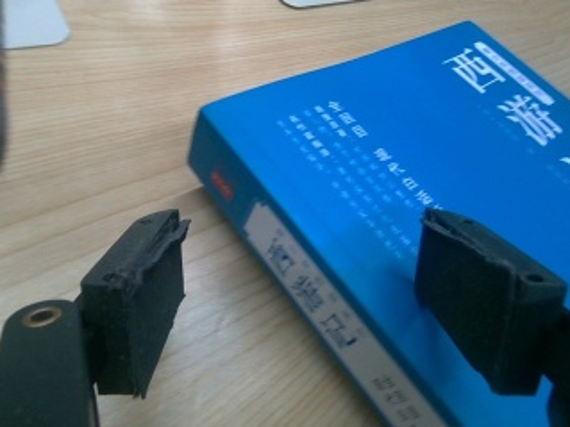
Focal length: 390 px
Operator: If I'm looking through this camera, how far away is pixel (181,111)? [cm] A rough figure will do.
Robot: 17 centimeters.
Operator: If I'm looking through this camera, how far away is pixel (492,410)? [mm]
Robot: 96 millimeters.
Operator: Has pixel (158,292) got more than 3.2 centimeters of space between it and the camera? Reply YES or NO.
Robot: YES.
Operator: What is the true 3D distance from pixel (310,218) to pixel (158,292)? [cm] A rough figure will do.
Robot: 5 centimeters.
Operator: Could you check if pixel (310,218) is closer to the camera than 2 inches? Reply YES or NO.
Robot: NO.
